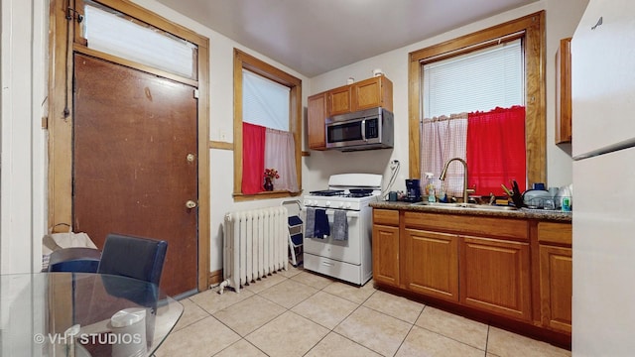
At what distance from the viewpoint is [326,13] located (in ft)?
7.13

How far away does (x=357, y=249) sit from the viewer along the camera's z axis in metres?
2.43

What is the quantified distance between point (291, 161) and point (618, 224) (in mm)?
3064

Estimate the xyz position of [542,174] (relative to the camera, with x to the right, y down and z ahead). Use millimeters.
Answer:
(1965, -39, 2055)

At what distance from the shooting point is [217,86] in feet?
8.24

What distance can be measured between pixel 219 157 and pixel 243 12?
140 cm

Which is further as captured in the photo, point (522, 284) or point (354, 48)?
point (354, 48)

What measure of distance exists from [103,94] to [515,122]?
348 cm

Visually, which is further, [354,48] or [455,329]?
[354,48]

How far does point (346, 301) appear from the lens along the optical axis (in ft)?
7.02

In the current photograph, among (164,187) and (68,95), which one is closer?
(68,95)

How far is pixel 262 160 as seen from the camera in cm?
304

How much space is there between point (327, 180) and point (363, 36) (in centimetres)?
186

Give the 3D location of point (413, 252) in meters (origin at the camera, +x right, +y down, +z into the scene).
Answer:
(0.86, 0.67, 2.12)

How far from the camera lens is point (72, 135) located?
164cm

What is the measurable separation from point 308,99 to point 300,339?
2.82m

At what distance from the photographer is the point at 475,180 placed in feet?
7.66

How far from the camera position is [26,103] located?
89 centimetres

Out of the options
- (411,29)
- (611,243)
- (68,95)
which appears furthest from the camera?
(411,29)

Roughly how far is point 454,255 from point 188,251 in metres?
2.39

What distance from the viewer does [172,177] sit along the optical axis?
215 centimetres

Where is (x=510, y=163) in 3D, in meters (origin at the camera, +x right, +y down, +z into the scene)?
(1.80, -0.14, 2.19)

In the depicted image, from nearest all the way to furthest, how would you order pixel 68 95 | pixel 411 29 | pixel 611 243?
pixel 611 243 → pixel 68 95 → pixel 411 29
